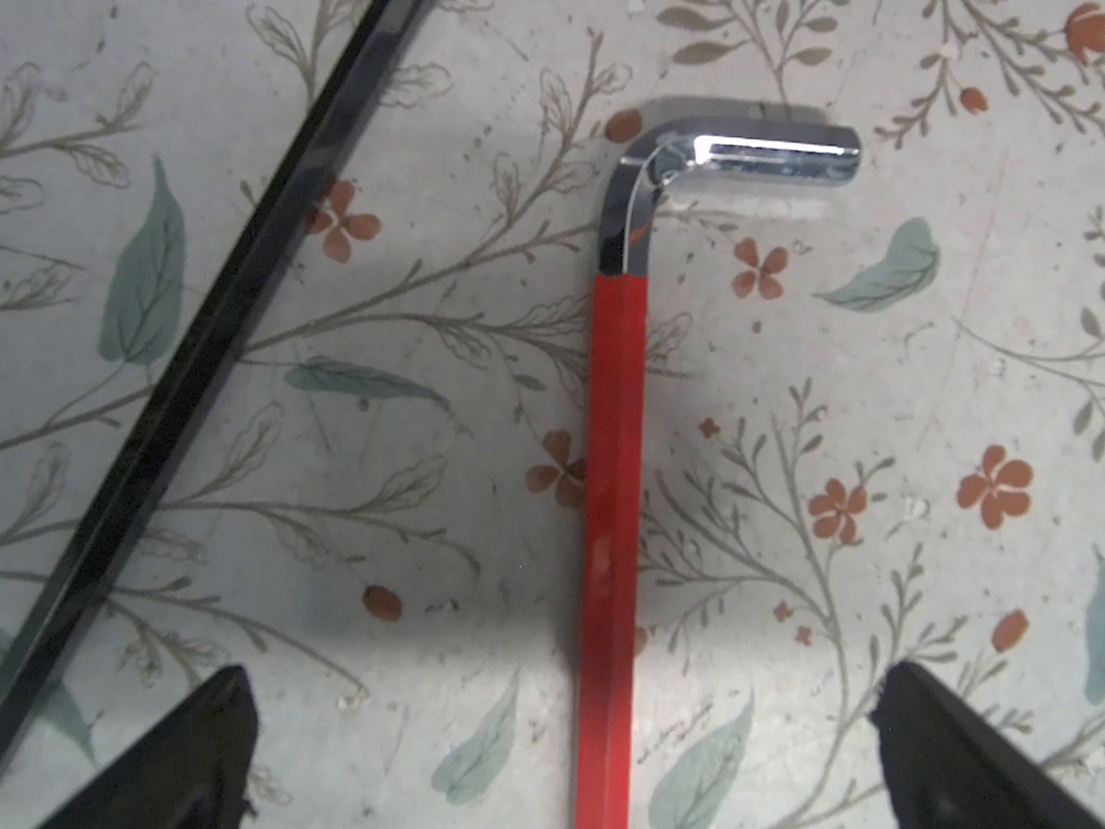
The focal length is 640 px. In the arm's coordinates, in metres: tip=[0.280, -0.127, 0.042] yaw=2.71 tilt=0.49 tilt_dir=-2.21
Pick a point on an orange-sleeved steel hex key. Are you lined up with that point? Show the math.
Orange-sleeved steel hex key: pixel (738, 147)
Going straight down, the gripper lands at: (543, 615)
Gap right in the picture ≈ 0.036 m
Gap up in the picture ≈ 0.085 m
Picture right, in the arm's axes = (cos(yaw), sin(yaw)) = (cos(2.71), sin(2.71)) = (-0.908, 0.418)
Picture up, in the arm's axes = (-sin(yaw), cos(yaw)) = (-0.418, -0.908)
Move = gap right · picture right + gap up · picture up = 0.036 · (-0.908, 0.418) + 0.085 · (-0.418, -0.908) = (-0.068, -0.062) m
Target = tip + move = (0.280, -0.127) + (-0.068, -0.062) = (0.212, -0.189) m
Length of the move = √((-0.068)² + (-0.062)²) = 0.092 m
Lined up (within 0.02 m)? 0.092 ≥ 0.02, so no
